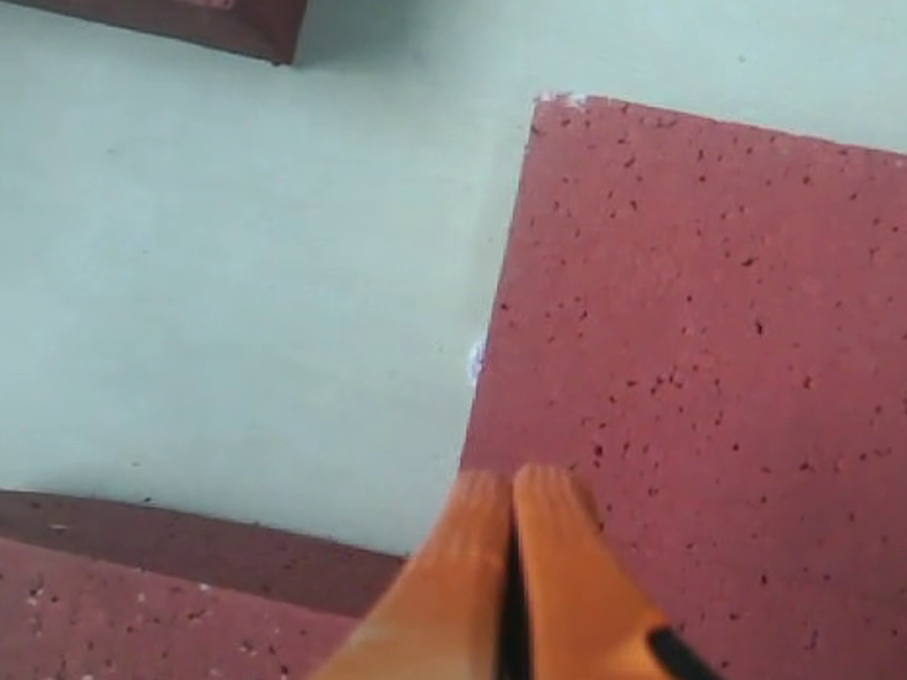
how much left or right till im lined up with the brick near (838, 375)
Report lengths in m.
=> I'd say 0.067 m to the right.
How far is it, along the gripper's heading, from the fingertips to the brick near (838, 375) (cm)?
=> It's 7.9 cm.
